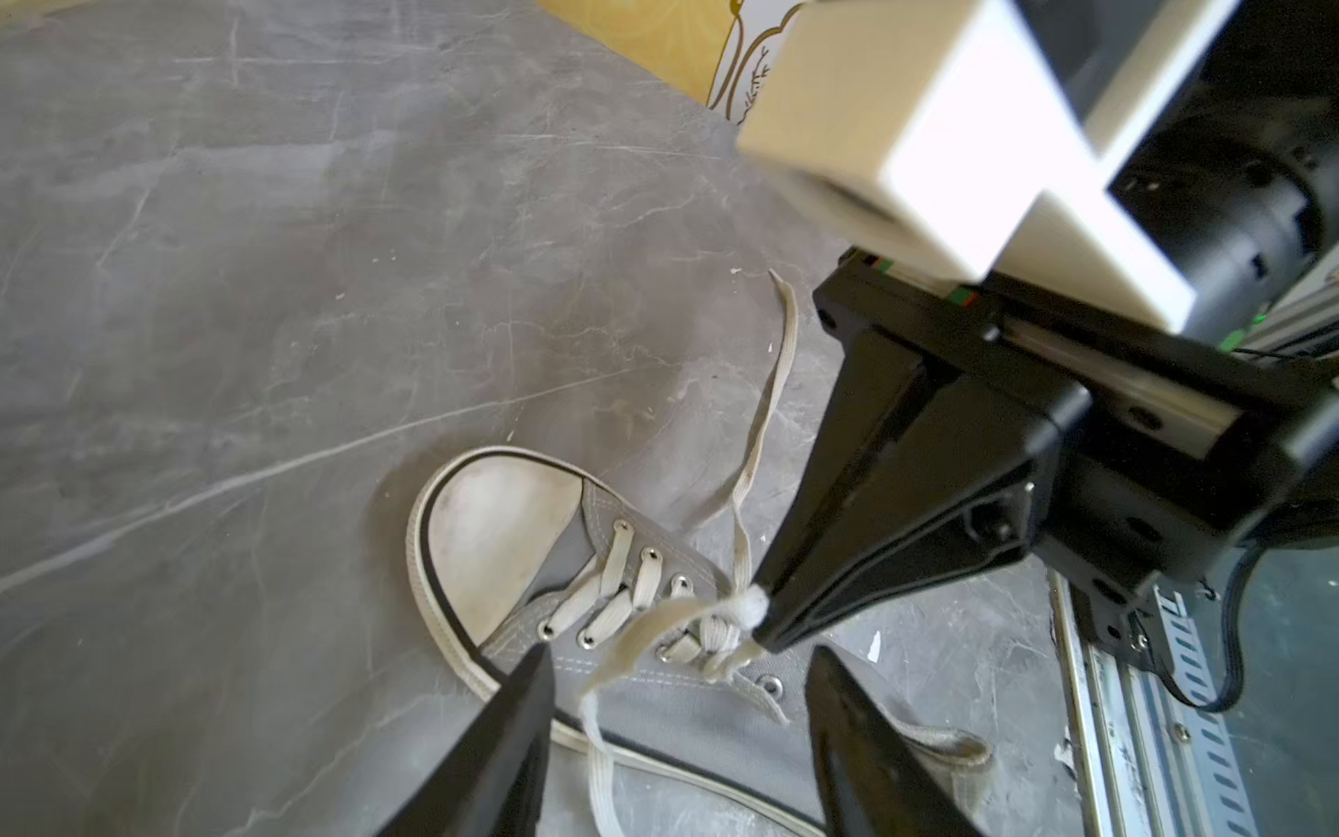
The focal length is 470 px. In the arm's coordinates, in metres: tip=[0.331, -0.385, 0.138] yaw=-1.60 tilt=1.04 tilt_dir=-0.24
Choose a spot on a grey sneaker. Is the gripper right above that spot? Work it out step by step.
Grey sneaker: at (537, 559)
Spot straight below the gripper: (590, 685)
Gap right in the picture ≈ -0.025 m
Gap up in the picture ≈ 0.040 m
Picture right, in the arm's axes = (cos(yaw), sin(yaw)) = (cos(-1.60), sin(-1.60)) = (-0.029, -1.000)
Picture up, in the arm's axes = (-sin(yaw), cos(yaw)) = (1.000, -0.029)
Move = gap right × picture right + gap up × picture up = -0.025 × (-0.029, -1.000) + 0.040 × (1.000, -0.029) = (0.041, 0.024) m
Goal = tip + move = (0.331, -0.385) + (0.041, 0.024) = (0.372, -0.361) m
Distance to move = √(0.041² + 0.024²) = 0.048 m
Lined up (within 0.02 m)? 0.048 ≥ 0.02, so no
